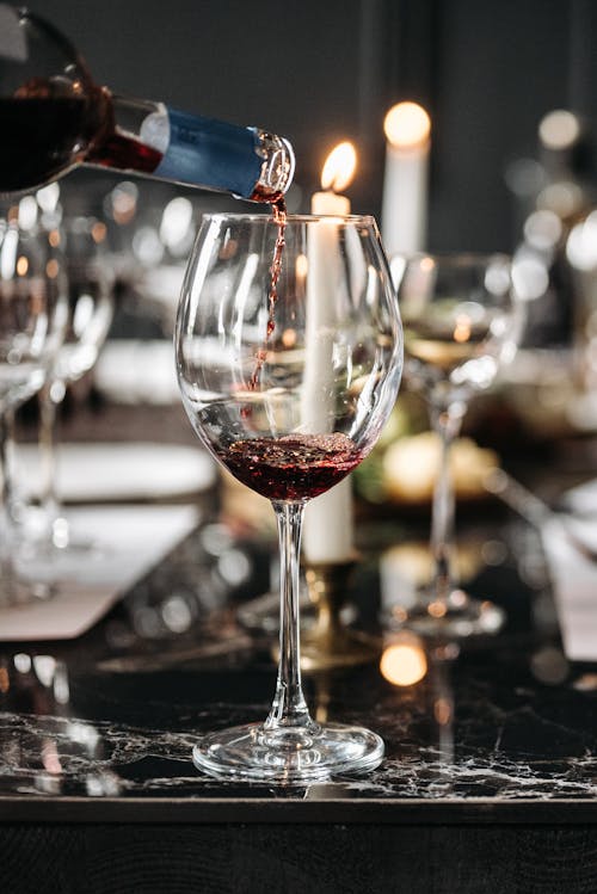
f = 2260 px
Q1. Can u tell how long the blurred wine glass located at [445, 380] is
In cm, please. Tell me briefly.
A1. Probably 20 cm.

Q2. For my lab report, what is the width of the wine glass located at [290, 423], in cm? Tell me briefly.
A2. Best guess: 8 cm.

Q3. The wine glass stem located at [289, 623] and the blurred wine glass located at [445, 380]: which of them is farther from the lens? Tell me briefly.
A3. The blurred wine glass is farther.

Q4. wondering how long the wine glass located at [290, 423] is
In cm, please. Tell me briefly.
A4. 23 cm.

Q5. In the real world, how long is the wine glass stem located at [289, 623], in cm? Tell me briefly.
A5. It measures roughly 9 cm.

